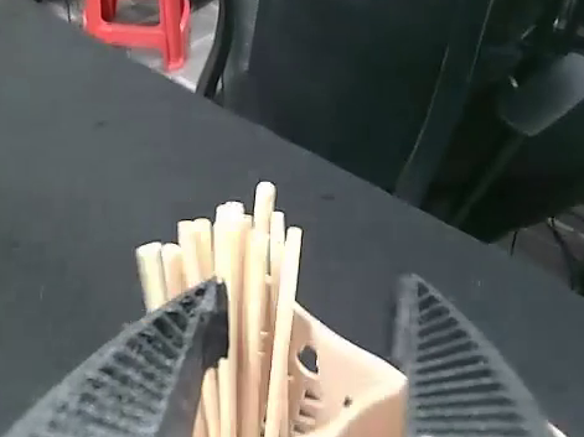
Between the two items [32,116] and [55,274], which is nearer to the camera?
[55,274]

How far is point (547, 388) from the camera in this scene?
360mm

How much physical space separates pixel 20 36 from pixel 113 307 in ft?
1.066

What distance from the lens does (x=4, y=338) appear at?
0.325 m

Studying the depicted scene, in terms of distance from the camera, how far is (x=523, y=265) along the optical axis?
416 mm

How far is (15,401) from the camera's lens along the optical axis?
12.05 inches

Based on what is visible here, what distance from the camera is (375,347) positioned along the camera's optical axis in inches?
14.13

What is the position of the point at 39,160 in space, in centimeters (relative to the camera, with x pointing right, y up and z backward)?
(-19.3, 4.4, -41.9)

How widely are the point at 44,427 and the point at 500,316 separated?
0.356m

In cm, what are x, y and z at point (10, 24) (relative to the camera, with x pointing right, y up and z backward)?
(-27.6, 19.1, -53.3)

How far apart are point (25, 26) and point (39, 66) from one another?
2.66 inches

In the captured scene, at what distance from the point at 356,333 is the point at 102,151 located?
0.240m

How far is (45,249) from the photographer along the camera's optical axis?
0.367 meters

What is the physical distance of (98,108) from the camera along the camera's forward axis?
46.9 centimetres

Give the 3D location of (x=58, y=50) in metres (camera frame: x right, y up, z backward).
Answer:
(-0.220, 0.159, -0.516)

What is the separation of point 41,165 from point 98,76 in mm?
122

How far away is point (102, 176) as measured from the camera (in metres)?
0.418

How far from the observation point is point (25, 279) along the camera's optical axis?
0.351 m

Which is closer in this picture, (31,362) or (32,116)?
(31,362)

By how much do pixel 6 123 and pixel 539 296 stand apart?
42.6 cm
